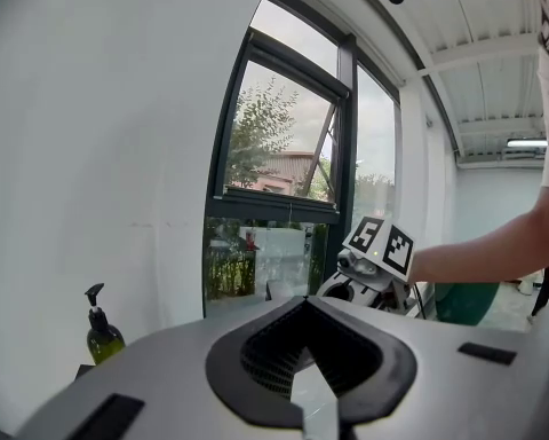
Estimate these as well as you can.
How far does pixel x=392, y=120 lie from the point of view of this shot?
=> Approximately 1475 mm
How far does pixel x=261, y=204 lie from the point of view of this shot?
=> Approximately 736 mm
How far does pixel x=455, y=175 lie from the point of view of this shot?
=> Approximately 2326 mm
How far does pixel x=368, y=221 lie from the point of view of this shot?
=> Approximately 226 mm
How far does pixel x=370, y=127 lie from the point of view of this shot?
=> Approximately 1279 mm
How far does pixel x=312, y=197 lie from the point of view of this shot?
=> Approximately 974 mm
